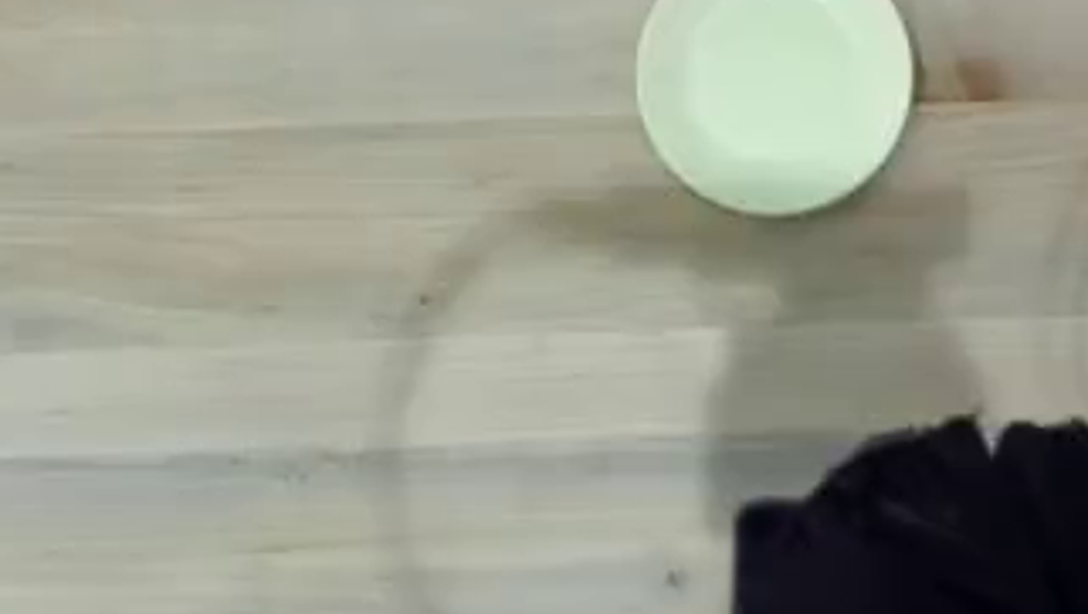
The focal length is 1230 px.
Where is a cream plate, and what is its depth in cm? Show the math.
Position in the image: (774, 59)
Opposite edges: (638, 78), (913, 78)
Apparent span = 913 - 638 = 275 px
Real span ≈ 11.5 cm
Distance from the camera = focal length × real span / apparent span = 1230 × 11.5 / 275 = 51.4 cm
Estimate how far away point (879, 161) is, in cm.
51.6
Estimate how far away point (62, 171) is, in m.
0.530
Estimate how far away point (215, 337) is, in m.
0.533
